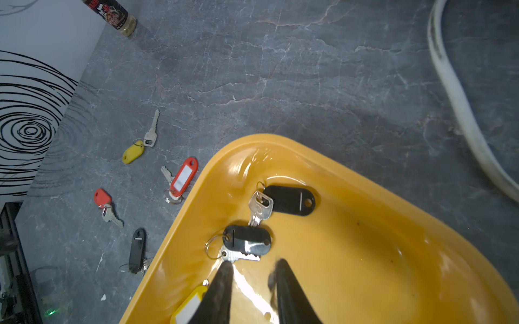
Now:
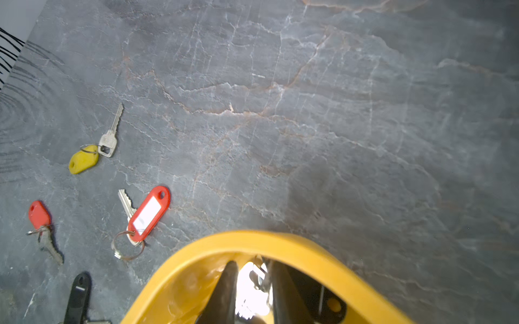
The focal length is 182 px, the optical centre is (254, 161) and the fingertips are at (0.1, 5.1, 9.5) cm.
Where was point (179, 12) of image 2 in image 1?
[194, 42]
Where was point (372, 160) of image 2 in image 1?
[322, 112]
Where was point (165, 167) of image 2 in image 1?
[192, 145]
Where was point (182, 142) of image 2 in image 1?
[203, 126]
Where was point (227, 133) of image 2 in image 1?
[232, 114]
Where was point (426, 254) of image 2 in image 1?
[355, 160]
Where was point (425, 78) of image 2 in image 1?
[348, 59]
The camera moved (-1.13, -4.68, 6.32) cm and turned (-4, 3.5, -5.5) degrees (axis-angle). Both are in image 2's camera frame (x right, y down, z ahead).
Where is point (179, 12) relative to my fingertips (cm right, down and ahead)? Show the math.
In image 1: (194, 42)
Lens distortion: small, but non-square pixels can throw off triangulation
Depth by eye ≈ 18.0 cm
Right of the camera ≈ -7.4 cm
Down from the camera ≈ -13.7 cm
From the fingertips = (right, down, depth) − fingertips = (-7.4, -13.7, 18.0) − (0.1, 5.1, 9.5) = (-7.5, -18.8, 8.5) cm
Between the fingers? no
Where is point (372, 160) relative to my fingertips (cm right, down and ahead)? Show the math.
In image 1: (322, 112)
Lens distortion: small
With the camera's turn undone = (322, 112) rotated by (4, -3.5, 5.5) degrees = (316, 106)
Parallax in x = 316 − 372 = -56 px
Pixels from centre = 316 − 254 = 62 px
Depth = (focal length × move right − pixels from centre × move ahead) ÷ parallax = (182 × (-1.13) − 62 × 6.32) ÷ (-56) = (-205.66 − 391.84) ÷ (-56) = -597.5 ÷ (-56) = 10.7 cm
Right of the camera = (x − centre x) × depth ÷ focal length = (372 − 254) × 10.7 ÷ 182 = 6.9 cm
Down from the camera = (y − centre y) × depth ÷ focal length = (160 − 161) × 10.7 ÷ 182 = -0.1 cm
From the fingertips = (right, down, depth) − fingertips = (6.9, -0.1, 10.7) − (0.1, 5.1, 9.5) = (6.8, -5.2, 1.2) cm
Between the fingers? no
